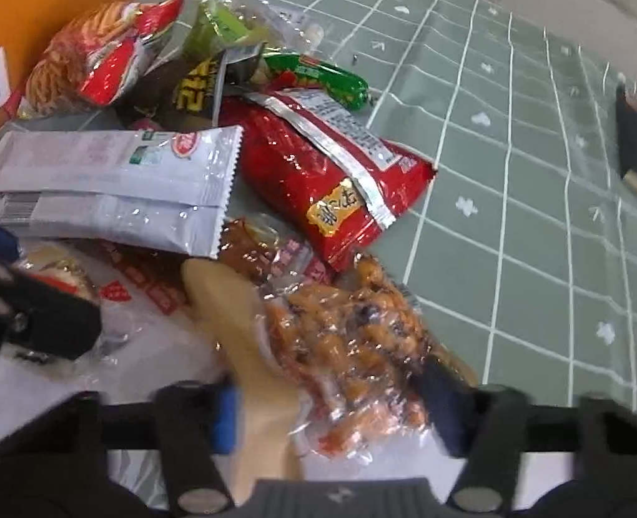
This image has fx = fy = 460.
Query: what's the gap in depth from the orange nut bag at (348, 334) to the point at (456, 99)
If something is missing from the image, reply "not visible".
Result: Close to 16 centimeters.
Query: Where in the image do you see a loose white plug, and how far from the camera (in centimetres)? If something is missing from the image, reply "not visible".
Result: not visible
